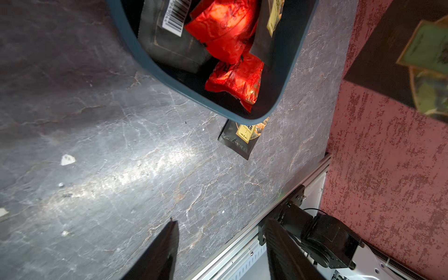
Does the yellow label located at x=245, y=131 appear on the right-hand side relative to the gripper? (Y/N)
Y
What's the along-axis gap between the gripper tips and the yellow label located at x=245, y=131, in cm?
15.6
